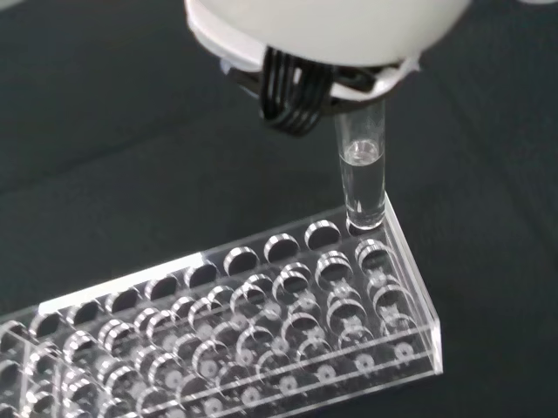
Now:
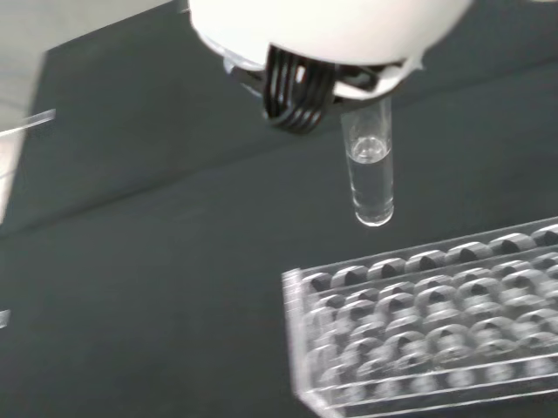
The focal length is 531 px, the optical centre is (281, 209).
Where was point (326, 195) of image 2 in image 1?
[83, 228]
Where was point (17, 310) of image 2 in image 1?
out of view
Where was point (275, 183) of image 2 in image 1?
[33, 218]
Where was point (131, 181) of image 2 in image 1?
out of view
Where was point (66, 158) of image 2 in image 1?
out of view
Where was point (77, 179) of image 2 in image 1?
out of view
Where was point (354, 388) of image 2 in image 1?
out of view
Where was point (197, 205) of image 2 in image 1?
out of view
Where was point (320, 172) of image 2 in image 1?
[81, 204]
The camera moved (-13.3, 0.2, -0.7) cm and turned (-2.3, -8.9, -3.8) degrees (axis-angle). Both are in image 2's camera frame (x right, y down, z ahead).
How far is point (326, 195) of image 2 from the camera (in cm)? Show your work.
Match in image 1: (83, 228)
Lens distortion: small
Without the rotation = (83, 228) rotated by (2.3, 8.9, 3.8) degrees = (172, 196)
Disparity in x = 172 - 326 = -154 px
Pixels from centre = 172 - 281 = -109 px
Depth = (focal length · move right - pixels from centre · move ahead) / disparity = (531 · (-13.3) - (-109) · (-0.7)) / (-154) = (-7062.3 - 76.3) / (-154) = -7138.6 / (-154) = 46.4 cm
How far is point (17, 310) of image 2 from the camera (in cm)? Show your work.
Match in image 1: out of view, so can't triangulate
Depth ≈ 51.7 cm
